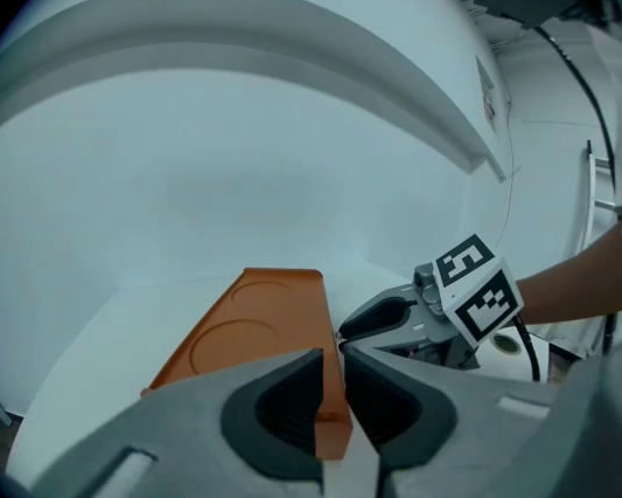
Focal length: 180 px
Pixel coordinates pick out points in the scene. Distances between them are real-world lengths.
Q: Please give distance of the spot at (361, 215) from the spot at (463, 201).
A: Approx. 94.1 cm
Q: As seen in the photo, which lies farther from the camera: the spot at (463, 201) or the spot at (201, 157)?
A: The spot at (463, 201)
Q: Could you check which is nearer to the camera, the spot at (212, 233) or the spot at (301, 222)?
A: The spot at (212, 233)
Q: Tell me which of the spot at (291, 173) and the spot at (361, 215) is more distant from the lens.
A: The spot at (361, 215)
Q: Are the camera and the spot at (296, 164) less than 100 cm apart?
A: Yes
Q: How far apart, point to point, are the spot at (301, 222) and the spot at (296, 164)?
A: Approx. 17.0 cm
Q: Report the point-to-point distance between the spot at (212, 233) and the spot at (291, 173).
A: Approx. 26.4 cm
